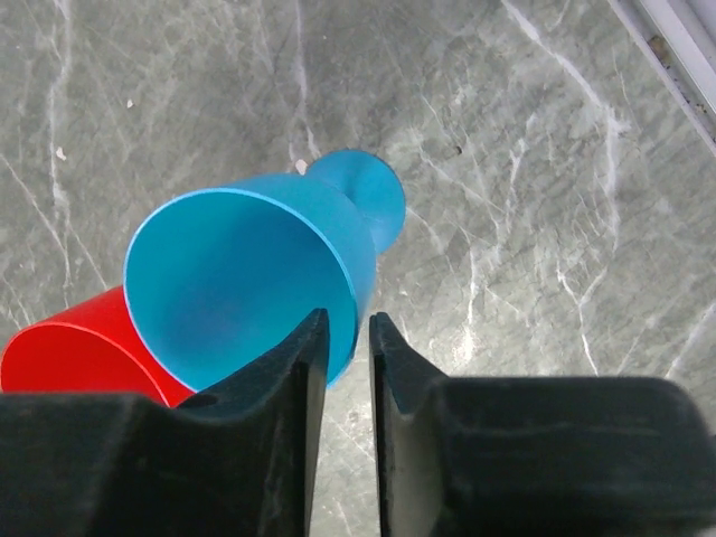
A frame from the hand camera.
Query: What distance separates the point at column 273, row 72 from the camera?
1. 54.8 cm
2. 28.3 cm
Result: 2. 28.3 cm
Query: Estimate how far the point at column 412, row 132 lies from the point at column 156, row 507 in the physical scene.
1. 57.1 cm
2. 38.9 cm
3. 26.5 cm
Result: 3. 26.5 cm
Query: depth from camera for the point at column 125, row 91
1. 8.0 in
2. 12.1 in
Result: 2. 12.1 in
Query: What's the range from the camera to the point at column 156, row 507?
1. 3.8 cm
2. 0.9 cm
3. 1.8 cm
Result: 1. 3.8 cm
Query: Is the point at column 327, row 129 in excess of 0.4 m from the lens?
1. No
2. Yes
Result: 1. No
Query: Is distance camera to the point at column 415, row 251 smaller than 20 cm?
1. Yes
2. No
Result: 2. No
